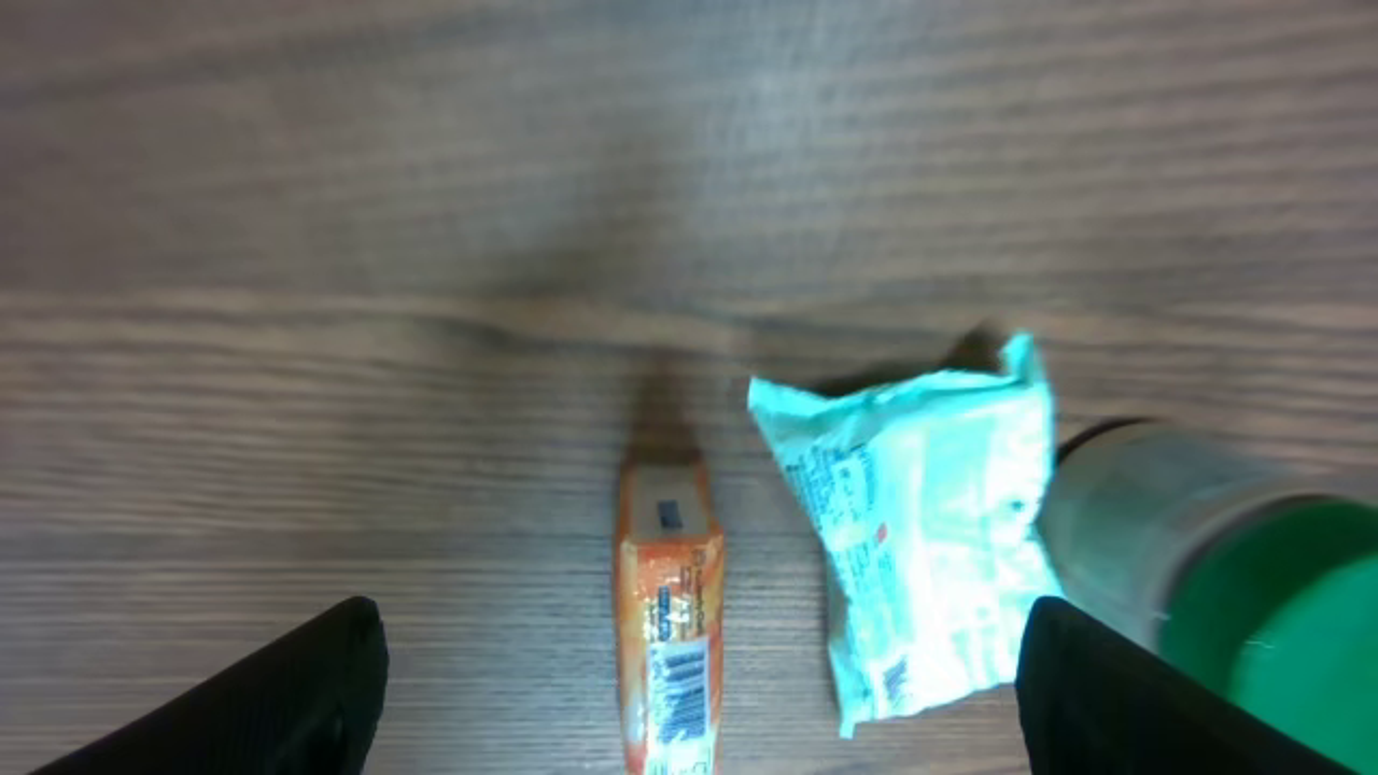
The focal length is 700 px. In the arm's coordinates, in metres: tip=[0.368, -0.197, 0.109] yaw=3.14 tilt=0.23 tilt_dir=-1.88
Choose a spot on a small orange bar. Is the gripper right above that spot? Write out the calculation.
Small orange bar: pixel (672, 625)
Spot straight below the gripper: (660, 410)
Gap right in the picture ≈ 0.001 m
Gap up in the picture ≈ -0.039 m
Picture right, in the arm's axes = (cos(yaw), sin(yaw)) = (cos(3.14), sin(3.14)) = (-1.000, 0.002)
Picture up, in the arm's axes = (-sin(yaw), cos(yaw)) = (-0.002, -1.000)
Move = gap right · picture right + gap up · picture up = 0.001 · (-1.000, 0.002) + (-0.039) · (-0.002, -1.000) = (-0.001, 0.039) m
New position = tip + move = (0.368, -0.197) + (-0.001, 0.039) = (0.367, -0.158) m
Distance to move = √((-0.001)² + 0.039²) = 0.039 m
Lined up (within 0.02 m)? 0.039 ≥ 0.02, so no
